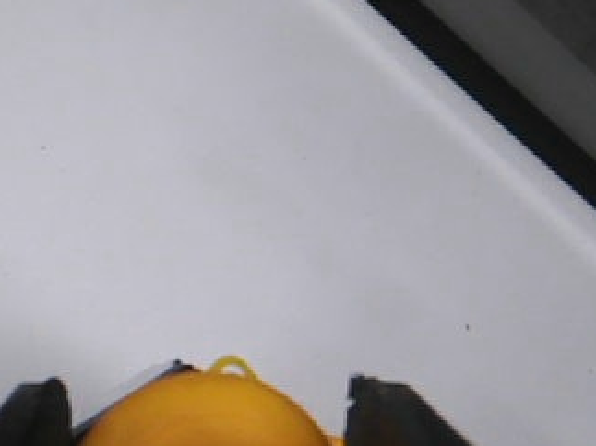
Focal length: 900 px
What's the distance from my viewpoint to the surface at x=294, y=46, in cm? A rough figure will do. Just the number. 34
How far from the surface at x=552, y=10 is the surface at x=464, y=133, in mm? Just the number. 68
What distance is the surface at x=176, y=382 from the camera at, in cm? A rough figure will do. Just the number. 12
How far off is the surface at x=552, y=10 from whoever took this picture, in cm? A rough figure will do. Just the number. 29
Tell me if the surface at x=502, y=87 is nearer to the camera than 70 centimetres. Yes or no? yes
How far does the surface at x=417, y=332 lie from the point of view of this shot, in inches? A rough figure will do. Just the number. 13
